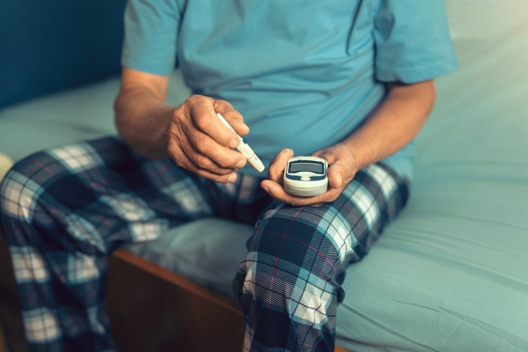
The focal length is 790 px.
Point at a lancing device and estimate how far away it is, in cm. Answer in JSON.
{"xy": [244, 148], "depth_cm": 101.7}
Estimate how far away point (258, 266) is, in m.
1.025
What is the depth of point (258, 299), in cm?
102.4
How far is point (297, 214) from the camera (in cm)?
105.3
